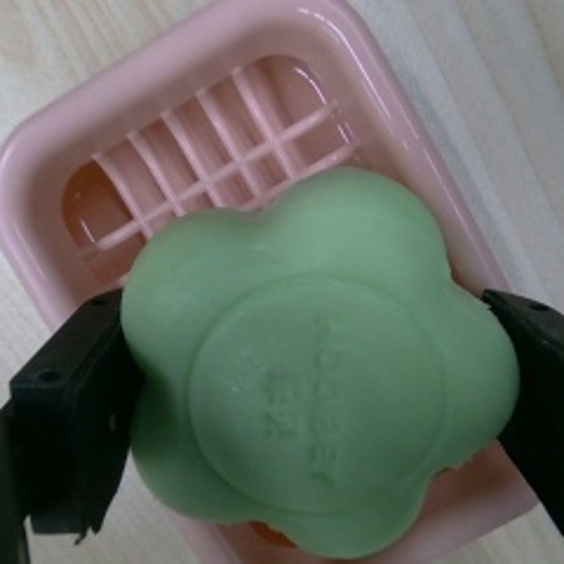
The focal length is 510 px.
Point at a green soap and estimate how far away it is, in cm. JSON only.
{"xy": [327, 363], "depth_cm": 6.8}
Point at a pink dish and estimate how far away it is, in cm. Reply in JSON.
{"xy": [259, 99], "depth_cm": 11.7}
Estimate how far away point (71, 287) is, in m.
0.10
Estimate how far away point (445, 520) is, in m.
0.11
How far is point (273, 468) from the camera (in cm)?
7.1
